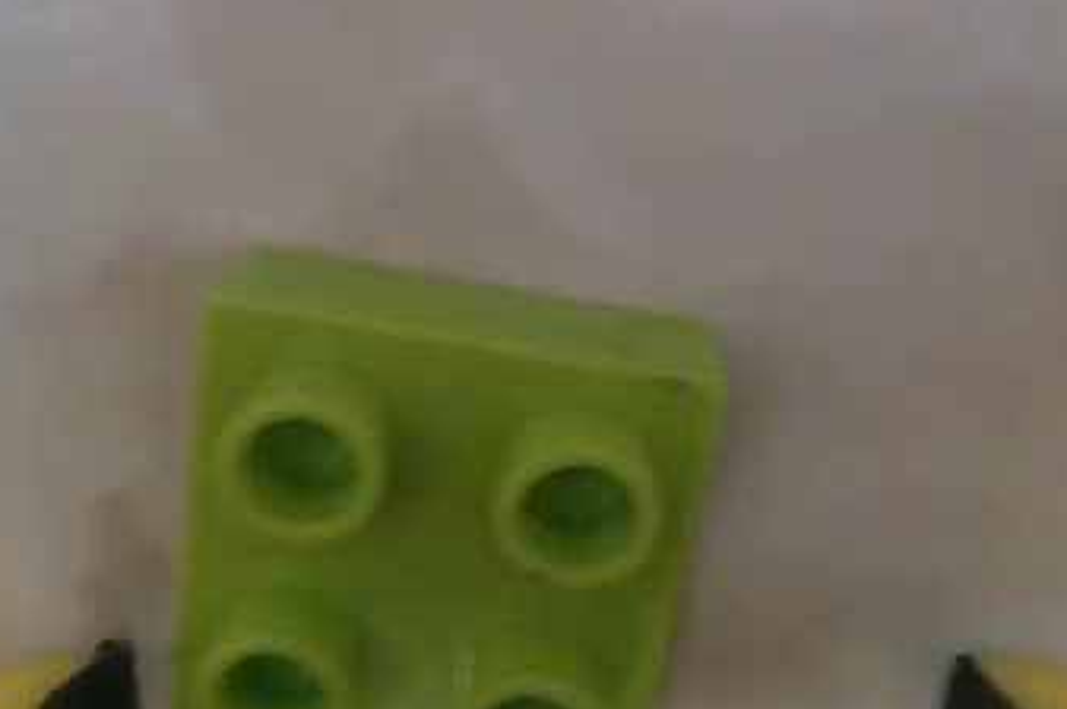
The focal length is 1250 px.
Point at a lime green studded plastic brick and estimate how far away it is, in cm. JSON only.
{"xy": [451, 473], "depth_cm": 7.8}
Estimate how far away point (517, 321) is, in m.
0.078
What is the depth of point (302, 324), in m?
0.075
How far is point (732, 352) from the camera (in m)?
0.082
